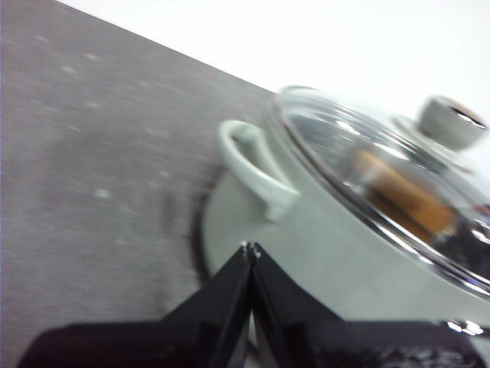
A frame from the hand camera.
**Question:** Looking at the gripper, is the lid at pixel 421,211 off to its left or its right? Answer in a sentence.
**Answer:** I'm going with right.

**Question:** how far in front of the tool tip is the lid at pixel 421,211, along the approach
I need it in inches. Tell me briefly.
**Answer:** Approximately 4.6 inches.

